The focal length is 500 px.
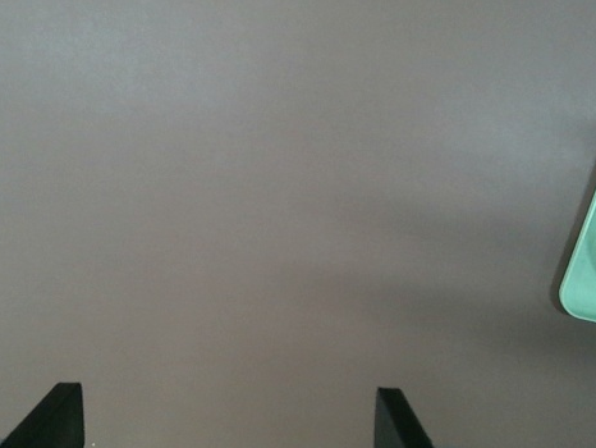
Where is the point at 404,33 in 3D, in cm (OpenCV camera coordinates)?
(12.3, -22.0, 58.3)

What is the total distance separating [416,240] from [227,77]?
30.2 centimetres

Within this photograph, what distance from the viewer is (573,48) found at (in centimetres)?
59.6

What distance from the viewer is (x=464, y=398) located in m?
0.66

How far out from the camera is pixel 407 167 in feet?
2.00

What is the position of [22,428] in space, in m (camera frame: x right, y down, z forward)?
(-0.068, 0.051, 0.117)

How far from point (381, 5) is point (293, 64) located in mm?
120

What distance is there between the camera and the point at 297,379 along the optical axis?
64.3 centimetres

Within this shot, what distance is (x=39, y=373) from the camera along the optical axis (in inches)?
24.62

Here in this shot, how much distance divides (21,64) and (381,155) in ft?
1.46

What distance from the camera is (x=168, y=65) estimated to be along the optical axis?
1.885 ft

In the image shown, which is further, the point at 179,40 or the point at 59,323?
the point at 59,323

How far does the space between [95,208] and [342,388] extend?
1.278 ft

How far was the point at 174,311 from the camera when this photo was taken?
62.2cm

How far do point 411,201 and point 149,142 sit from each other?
12.82 inches

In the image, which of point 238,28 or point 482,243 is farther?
point 482,243

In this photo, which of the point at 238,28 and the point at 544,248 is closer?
the point at 238,28

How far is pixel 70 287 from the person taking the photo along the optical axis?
610 mm

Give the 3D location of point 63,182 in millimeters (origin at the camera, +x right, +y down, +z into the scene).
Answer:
(-289, -51, 589)

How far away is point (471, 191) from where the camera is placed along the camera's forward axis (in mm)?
617

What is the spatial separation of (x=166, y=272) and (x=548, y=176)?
480mm
